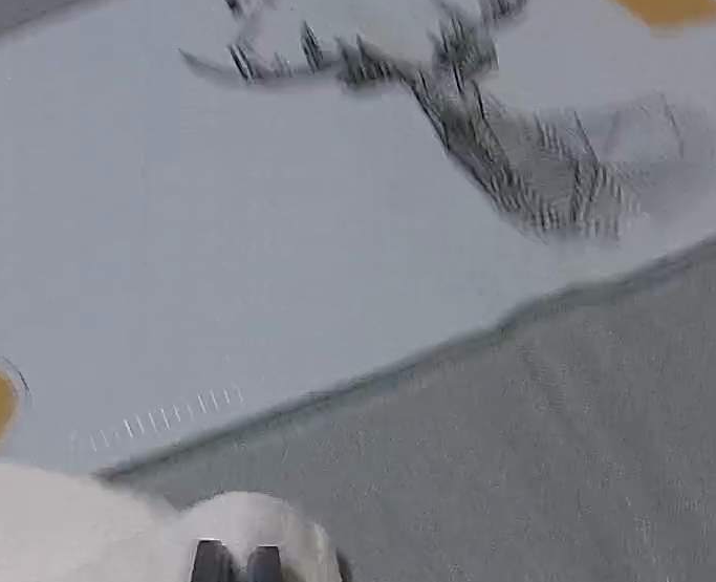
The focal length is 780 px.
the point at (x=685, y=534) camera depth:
7.6 in
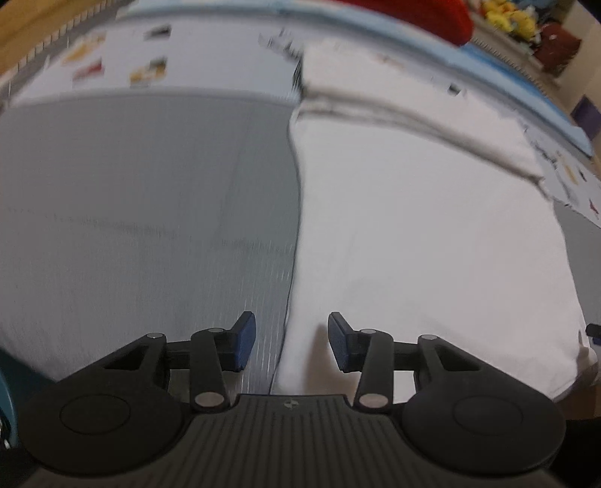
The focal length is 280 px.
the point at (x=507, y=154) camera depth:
13.0 in
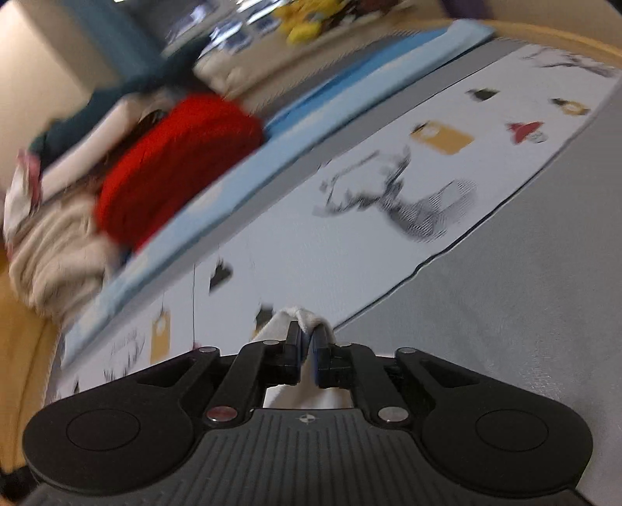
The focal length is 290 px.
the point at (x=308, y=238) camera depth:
16.9 in
